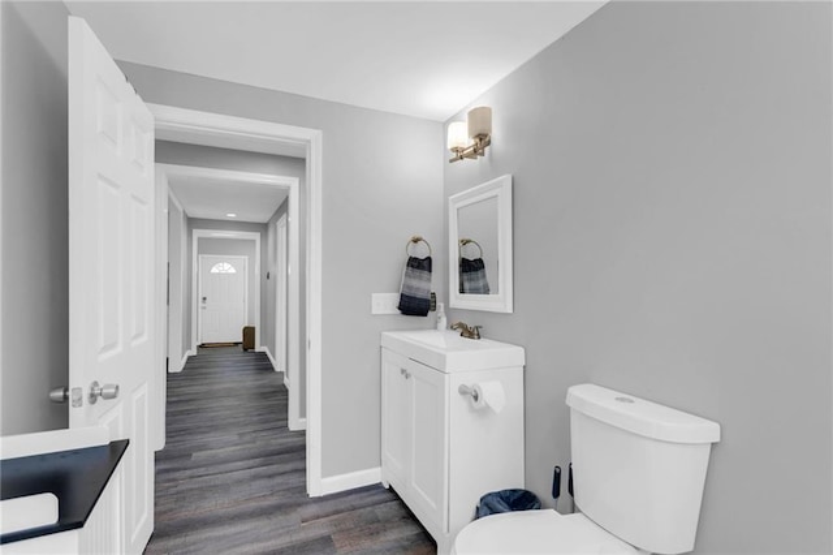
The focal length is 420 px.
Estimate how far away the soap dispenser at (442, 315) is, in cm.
259.8
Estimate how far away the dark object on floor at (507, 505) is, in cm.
184.3
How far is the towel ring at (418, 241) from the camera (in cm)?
262.3
